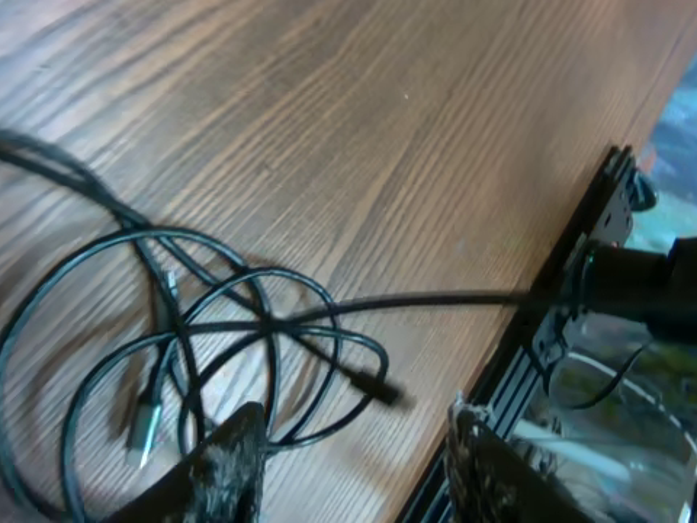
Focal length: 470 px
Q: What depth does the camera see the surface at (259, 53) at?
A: The range from the camera to the surface at (259, 53) is 22.8 cm.
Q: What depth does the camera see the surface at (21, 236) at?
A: The range from the camera to the surface at (21, 236) is 18.1 cm.
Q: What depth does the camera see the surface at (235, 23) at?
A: The range from the camera to the surface at (235, 23) is 21.9 cm.
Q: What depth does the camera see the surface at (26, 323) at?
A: The range from the camera to the surface at (26, 323) is 18.7 cm.
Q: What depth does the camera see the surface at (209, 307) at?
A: The range from the camera to the surface at (209, 307) is 23.3 cm.
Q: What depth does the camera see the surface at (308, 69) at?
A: The range from the camera to the surface at (308, 69) is 24.6 cm.
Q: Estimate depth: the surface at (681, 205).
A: The distance from the camera to the surface at (681, 205) comes out to 105.5 cm.
